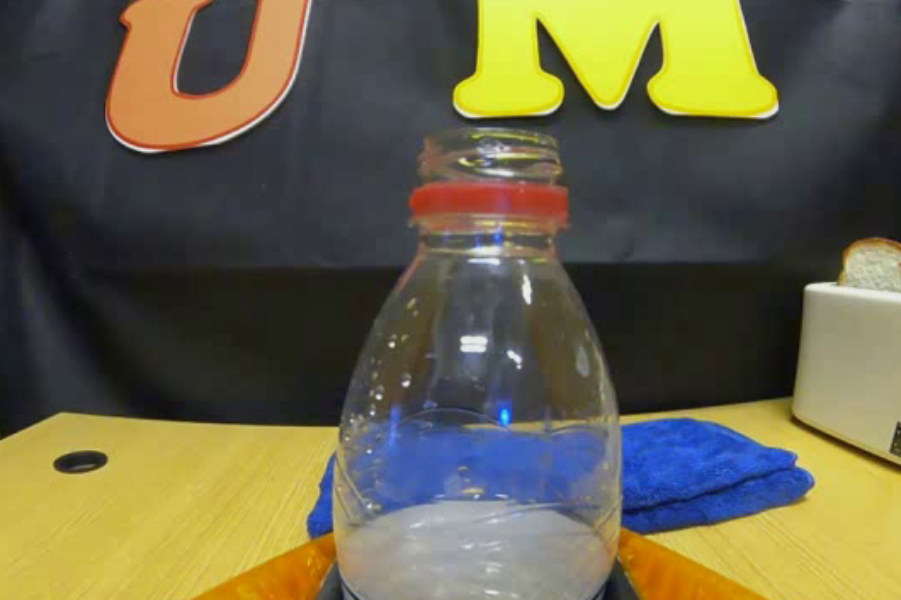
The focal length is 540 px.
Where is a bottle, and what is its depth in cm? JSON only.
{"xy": [480, 413], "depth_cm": 9.3}
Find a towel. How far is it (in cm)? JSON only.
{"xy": [699, 473], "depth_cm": 32.3}
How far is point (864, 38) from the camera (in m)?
0.460
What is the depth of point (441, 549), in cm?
8.9
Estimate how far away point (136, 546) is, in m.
0.256
